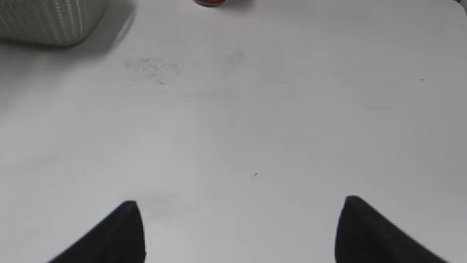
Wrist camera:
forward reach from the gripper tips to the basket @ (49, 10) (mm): 332
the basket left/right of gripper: left
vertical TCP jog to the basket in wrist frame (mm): 38 up
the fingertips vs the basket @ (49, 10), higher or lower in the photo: lower
